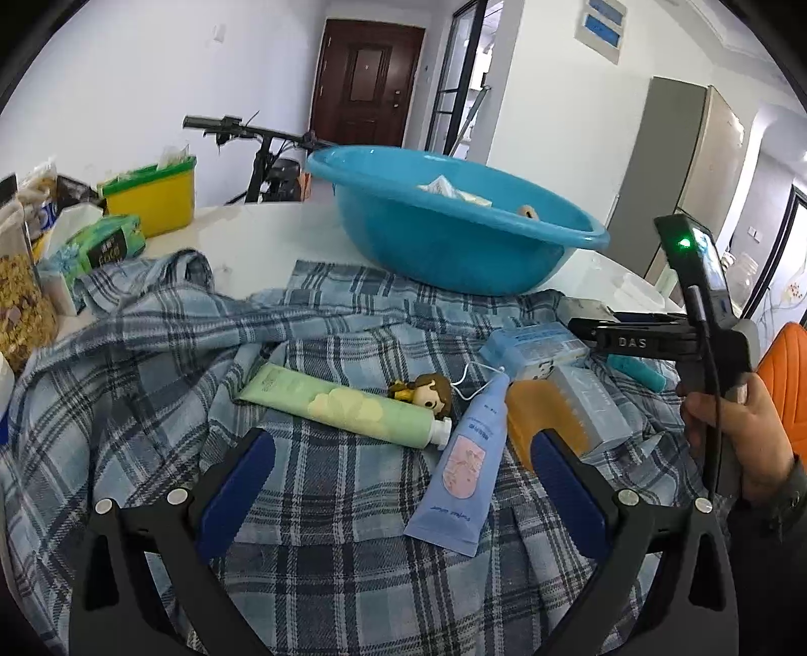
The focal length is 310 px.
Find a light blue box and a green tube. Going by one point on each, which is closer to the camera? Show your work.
Light blue box: pixel (534, 347), depth ≈ 20.2 cm
Green tube: pixel (343, 409), depth ≈ 15.1 cm
Compare the depths: 15.1 < 20.2
Closer: green tube
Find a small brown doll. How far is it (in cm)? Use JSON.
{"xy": [429, 394], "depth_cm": 16.1}
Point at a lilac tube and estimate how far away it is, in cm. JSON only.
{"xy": [468, 463], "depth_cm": 14.4}
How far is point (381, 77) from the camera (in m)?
2.80
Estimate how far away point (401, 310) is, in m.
0.24
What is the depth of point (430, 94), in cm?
239.0
